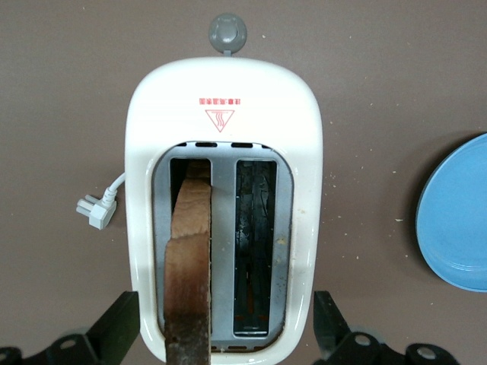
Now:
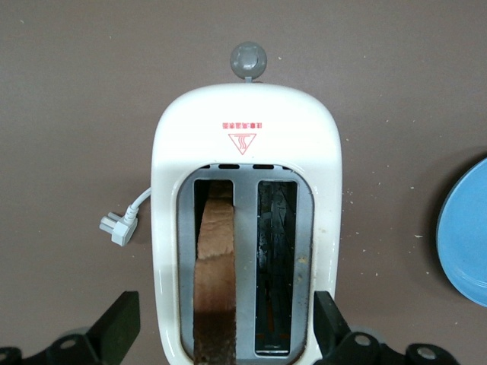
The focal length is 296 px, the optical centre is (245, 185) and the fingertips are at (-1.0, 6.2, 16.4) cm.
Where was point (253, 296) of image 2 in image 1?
[232, 277]
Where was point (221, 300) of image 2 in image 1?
[193, 280]
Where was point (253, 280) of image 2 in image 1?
[231, 261]
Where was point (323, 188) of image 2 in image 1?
[302, 168]
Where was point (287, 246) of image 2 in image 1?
[268, 229]
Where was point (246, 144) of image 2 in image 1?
[224, 121]
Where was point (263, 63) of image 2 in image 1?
[243, 37]
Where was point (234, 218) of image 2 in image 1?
[212, 198]
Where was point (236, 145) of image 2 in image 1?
[213, 122]
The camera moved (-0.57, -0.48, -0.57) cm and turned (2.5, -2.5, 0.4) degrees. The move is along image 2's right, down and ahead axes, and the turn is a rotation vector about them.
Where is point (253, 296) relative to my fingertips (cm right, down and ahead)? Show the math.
In image 1: (232, 277)
Lens distortion: small
Corrected for the turn = (232, 277) rotated by (-2.5, 2.5, -0.4) degrees = (246, 291)
Shift in x = 246 - 253 = -7 px, too small to triangulate
Estimated depth ≈ 20.3 cm
Right of the camera = (x - centre x) * depth / focal length = (253 - 245) * 20.3 / 296 = 0.5 cm
Down from the camera = (y - centre y) * depth / focal length = (296 - 185) * 20.3 / 296 = 7.6 cm
Offset = (right, down, depth) - fingertips = (0.5, 7.6, 20.3) - (-1.0, 6.2, 16.4) = (1.5, 1.4, 3.9) cm
Is that point where the fingertips would close? no
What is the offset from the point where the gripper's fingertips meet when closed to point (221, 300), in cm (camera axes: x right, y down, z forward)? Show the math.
In image 1: (193, 280)
Lens distortion: small
Corrected for the turn = (193, 280) rotated by (-2.5, 2.5, -0.4) degrees = (206, 294)
Shift in x = 206 - 221 = -15 px
Pixels from centre = 206 - 245 = -39 px
Depth = (focal length * move right - pixels from centre * move ahead) / shift = (296 * (-0.57) - (-39) * (-0.57)) / (-15) = (-168.72 - 22.23) / (-15) = -190.95 / (-15) = 12.7 cm
Right of the camera = (x - centre x) * depth / focal length = (221 - 245) * 12.7 / 296 = -1.0 cm
Down from the camera = (y - centre y) * depth / focal length = (300 - 185) * 12.7 / 296 = 4.9 cm
Offset = (right, down, depth) - fingertips = (-1.0, 4.9, 12.7) - (-1.0, 6.2, 16.4) = (0.0, -1.3, -3.7) cm
Is that point where the fingertips would close? maybe
